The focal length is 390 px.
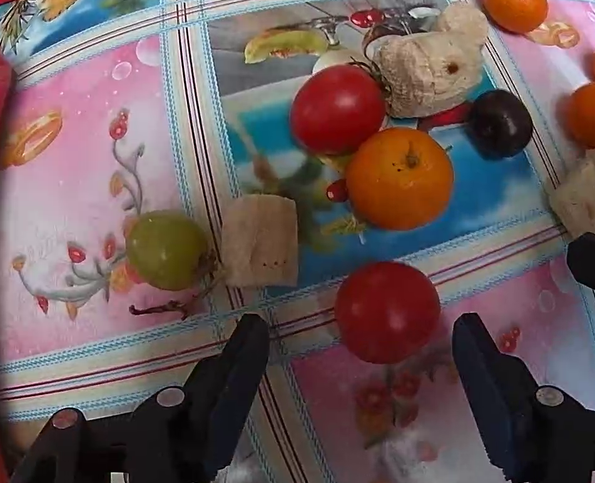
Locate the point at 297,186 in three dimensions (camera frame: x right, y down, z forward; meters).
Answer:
(0.000, -0.020, 0.141)

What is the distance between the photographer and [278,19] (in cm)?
15.7

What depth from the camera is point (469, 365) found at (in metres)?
0.088

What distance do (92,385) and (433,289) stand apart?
0.126 metres

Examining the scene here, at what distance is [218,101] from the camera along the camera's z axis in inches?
5.82

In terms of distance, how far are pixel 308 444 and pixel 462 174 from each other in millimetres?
119

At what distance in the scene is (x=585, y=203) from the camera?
118 millimetres

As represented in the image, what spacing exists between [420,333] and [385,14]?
14.8cm

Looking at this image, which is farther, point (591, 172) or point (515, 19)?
point (515, 19)

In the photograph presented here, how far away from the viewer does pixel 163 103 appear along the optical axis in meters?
0.147

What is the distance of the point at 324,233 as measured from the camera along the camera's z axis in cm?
13.8

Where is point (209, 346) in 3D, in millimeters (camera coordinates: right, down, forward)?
(-31, 36, 128)

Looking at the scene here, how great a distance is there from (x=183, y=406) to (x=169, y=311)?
0.058 meters

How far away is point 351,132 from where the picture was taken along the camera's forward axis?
12.4cm

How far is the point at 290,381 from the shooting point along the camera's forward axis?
12.6 centimetres

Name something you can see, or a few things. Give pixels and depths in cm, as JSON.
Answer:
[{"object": "dark plum", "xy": [501, 124], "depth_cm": 12.8}, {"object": "red tomato", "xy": [386, 311], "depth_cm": 10.6}, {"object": "green fruit", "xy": [166, 250], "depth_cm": 11.3}]

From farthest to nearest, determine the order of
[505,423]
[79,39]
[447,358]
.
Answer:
1. [79,39]
2. [447,358]
3. [505,423]

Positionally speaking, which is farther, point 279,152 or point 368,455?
point 279,152
